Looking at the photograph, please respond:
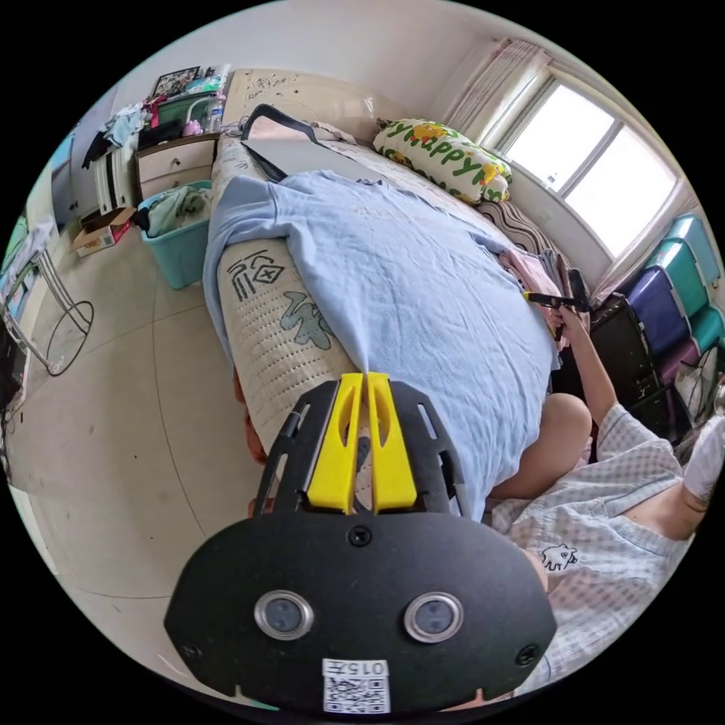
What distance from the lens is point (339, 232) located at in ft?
0.859

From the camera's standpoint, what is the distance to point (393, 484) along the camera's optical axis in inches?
2.52

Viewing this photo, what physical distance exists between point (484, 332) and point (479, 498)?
0.207 m

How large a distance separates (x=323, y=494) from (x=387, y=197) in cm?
59.0

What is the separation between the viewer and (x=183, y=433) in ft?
1.470

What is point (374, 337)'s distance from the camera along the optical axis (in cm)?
19.4

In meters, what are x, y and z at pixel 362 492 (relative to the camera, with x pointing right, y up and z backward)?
(-0.002, -0.089, -0.139)

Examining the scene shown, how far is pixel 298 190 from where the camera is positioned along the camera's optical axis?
0.305 metres

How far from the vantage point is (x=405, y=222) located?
362 millimetres

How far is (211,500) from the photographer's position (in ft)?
1.325

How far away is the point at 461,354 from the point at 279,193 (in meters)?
0.372

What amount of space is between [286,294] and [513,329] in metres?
0.353

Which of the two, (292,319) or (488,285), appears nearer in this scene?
(292,319)

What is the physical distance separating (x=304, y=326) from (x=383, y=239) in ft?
0.681

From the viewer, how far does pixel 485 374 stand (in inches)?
8.59

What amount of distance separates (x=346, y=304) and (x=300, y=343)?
2.14 inches

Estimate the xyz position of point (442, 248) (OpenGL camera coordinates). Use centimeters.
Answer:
(15.3, 23.7, -36.0)

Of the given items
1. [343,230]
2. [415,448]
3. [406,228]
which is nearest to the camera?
[415,448]

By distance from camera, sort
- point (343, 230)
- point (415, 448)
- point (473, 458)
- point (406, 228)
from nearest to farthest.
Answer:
1. point (415, 448)
2. point (473, 458)
3. point (343, 230)
4. point (406, 228)

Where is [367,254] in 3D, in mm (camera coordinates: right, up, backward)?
(3, 148, -252)

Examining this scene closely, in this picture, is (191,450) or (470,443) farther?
(191,450)

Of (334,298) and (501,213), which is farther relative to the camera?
(501,213)

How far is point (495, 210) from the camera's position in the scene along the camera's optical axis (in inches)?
41.33
